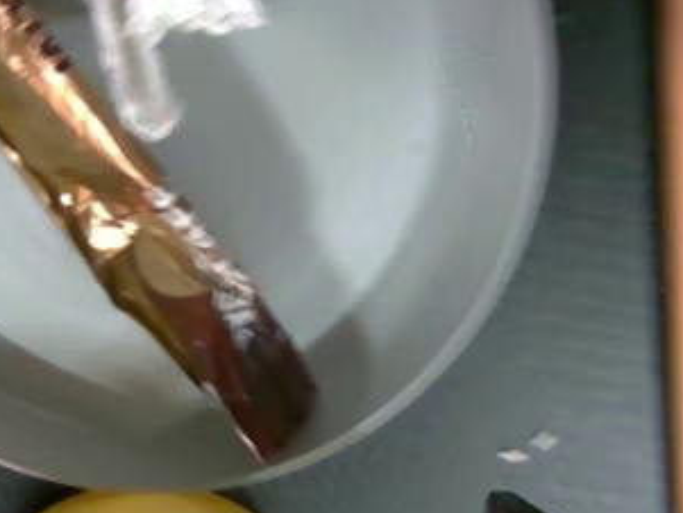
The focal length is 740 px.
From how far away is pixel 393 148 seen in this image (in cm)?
20.7

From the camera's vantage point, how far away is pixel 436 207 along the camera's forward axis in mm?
209

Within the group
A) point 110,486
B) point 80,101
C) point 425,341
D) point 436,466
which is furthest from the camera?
point 436,466

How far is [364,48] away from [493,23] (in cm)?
3.3

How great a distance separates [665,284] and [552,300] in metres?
0.034

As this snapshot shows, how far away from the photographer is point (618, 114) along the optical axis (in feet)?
0.743

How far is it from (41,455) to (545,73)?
17.1cm

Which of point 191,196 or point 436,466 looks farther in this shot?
point 436,466

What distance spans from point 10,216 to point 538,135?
0.139 metres

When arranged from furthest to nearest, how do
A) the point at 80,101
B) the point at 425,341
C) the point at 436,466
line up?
the point at 436,466 → the point at 425,341 → the point at 80,101

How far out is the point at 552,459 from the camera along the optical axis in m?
0.237

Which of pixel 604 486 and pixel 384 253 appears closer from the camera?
pixel 384 253

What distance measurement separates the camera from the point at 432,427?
0.739 feet

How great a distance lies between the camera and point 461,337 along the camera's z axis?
0.653 feet

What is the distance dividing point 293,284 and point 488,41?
0.265 ft

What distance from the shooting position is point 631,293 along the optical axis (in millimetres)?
236

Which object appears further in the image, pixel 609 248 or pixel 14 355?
pixel 609 248

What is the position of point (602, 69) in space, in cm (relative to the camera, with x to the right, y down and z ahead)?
(7.1, -5.2, 22.3)

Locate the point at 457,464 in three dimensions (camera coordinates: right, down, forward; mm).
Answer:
(34, 63, 229)

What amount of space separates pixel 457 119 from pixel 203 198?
0.071m

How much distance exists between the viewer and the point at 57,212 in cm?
17.2

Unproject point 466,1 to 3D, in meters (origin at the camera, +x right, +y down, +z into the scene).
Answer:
(0.031, -0.065, 0.199)

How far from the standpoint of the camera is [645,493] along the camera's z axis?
24.8 cm
